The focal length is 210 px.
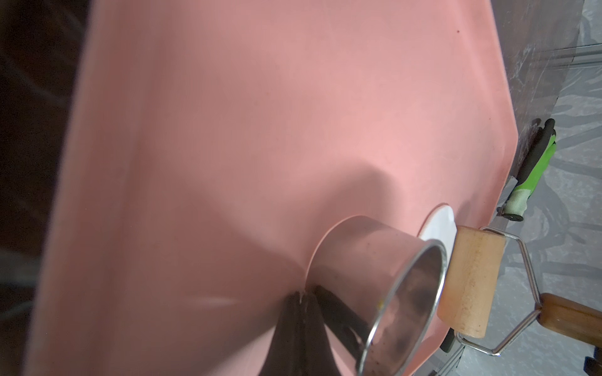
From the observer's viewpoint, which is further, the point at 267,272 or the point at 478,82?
the point at 478,82

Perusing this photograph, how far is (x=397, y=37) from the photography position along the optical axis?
91 mm

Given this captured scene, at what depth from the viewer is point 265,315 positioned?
3.54 inches

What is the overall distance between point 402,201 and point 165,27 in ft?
0.44

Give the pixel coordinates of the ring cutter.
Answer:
[374,280]

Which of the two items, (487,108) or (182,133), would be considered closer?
(182,133)

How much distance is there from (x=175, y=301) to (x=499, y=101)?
27.0 cm

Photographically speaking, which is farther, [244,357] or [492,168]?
[492,168]

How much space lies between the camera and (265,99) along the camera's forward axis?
63mm

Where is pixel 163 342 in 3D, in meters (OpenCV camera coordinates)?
(-0.042, 0.045, 0.066)

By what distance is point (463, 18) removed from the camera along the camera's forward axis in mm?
116

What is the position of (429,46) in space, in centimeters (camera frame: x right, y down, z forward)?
(6.6, -6.6, 10.6)

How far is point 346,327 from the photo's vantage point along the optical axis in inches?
3.06

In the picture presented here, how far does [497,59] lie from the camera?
142mm

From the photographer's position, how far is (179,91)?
5.1 centimetres

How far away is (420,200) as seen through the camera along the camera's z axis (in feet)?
0.49

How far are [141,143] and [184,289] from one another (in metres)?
0.04
